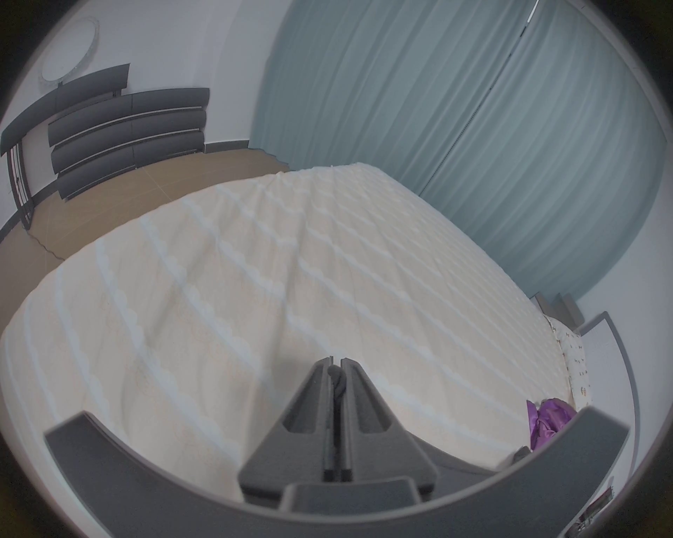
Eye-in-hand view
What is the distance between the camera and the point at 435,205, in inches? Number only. 44.6
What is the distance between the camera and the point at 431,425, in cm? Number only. 16.5
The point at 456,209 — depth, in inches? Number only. 42.3
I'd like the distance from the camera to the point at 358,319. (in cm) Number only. 23.3
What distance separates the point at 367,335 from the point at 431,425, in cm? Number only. 14.7
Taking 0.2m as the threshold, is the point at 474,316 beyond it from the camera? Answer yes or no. yes
